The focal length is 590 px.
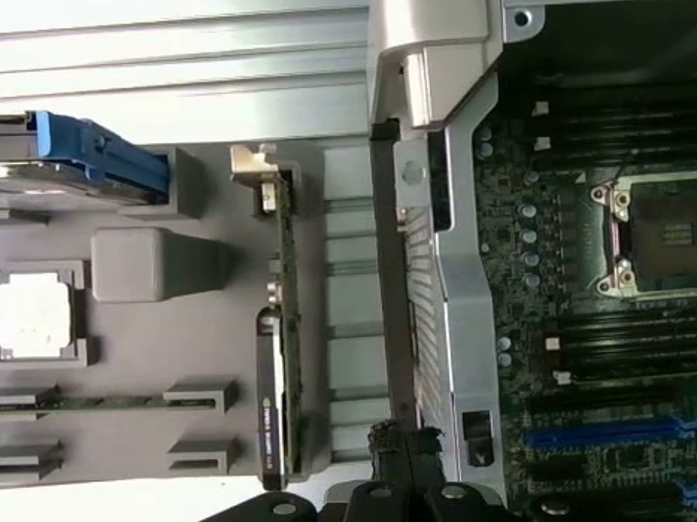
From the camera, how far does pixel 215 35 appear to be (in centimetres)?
37.5

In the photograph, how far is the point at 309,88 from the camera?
1.223 feet

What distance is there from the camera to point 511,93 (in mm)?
343

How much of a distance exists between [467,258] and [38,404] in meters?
0.28

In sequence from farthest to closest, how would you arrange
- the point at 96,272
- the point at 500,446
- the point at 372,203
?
the point at 372,203, the point at 96,272, the point at 500,446

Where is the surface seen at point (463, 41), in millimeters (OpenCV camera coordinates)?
(40, -76, 202)

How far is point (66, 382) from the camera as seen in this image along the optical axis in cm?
36.9

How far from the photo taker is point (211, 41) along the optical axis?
1.230 ft

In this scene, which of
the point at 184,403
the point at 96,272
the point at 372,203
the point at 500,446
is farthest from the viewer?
the point at 372,203

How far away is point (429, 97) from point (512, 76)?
139 millimetres

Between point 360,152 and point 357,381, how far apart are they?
0.14m

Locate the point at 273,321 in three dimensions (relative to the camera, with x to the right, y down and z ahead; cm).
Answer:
(-3.7, 3.0, 29.4)

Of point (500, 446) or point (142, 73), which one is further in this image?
point (142, 73)

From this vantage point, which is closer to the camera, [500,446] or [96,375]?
[500,446]

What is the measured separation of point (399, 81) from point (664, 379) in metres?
0.24

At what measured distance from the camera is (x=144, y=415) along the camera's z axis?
0.37 meters

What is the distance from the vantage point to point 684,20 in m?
0.23

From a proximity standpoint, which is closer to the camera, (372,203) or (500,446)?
(500,446)

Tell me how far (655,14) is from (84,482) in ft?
1.31

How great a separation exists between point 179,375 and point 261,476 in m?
0.10

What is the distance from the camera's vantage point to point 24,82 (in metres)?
0.38

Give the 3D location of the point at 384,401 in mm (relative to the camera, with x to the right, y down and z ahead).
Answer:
(23, 90, 371)

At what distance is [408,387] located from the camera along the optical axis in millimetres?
353
